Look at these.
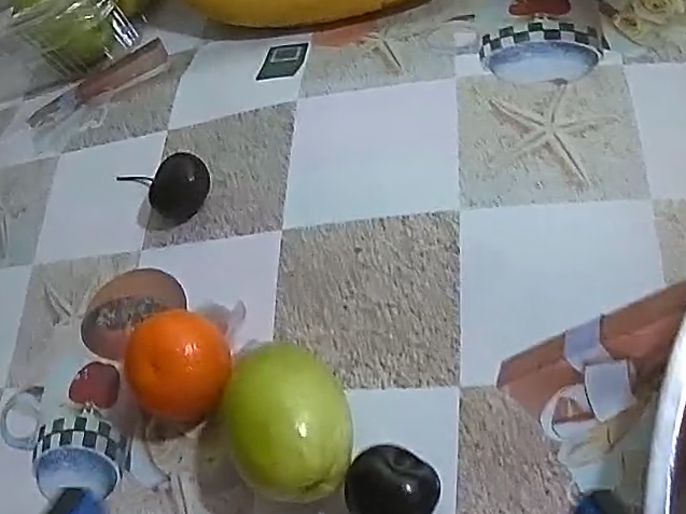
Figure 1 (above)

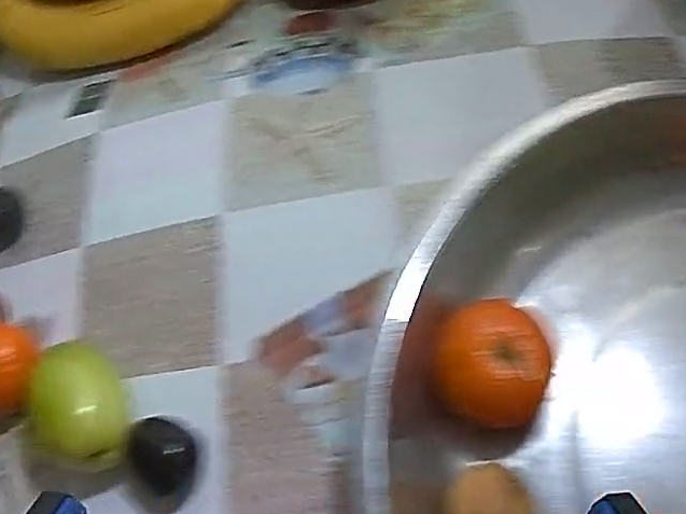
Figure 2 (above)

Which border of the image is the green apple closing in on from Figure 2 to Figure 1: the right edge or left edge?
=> right edge
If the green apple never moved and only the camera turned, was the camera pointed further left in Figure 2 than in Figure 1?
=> no
